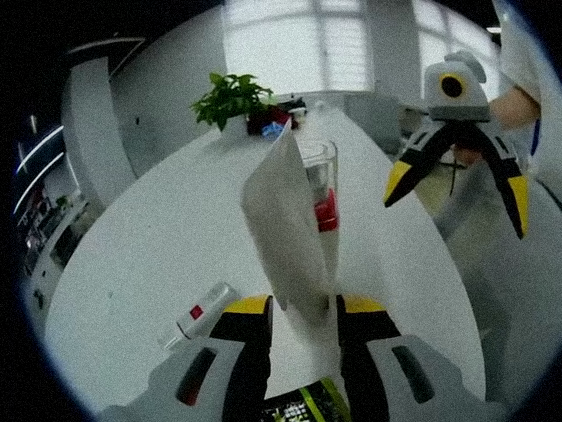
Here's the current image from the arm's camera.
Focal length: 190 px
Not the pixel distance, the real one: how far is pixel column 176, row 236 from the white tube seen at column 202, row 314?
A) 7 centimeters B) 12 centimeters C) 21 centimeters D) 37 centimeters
C
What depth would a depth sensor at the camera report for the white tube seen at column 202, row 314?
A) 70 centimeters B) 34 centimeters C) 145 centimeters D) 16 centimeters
D
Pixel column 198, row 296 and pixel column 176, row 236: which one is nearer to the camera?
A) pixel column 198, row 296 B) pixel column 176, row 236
A
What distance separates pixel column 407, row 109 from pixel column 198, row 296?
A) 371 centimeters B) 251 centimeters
B
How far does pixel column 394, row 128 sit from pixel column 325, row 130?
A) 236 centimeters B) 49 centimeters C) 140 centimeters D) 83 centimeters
D
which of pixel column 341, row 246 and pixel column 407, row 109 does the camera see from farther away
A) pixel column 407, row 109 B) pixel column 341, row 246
A
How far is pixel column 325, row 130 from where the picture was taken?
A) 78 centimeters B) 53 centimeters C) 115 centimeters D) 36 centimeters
A
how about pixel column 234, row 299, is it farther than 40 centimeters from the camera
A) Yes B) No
B
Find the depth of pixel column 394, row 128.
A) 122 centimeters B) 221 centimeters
A
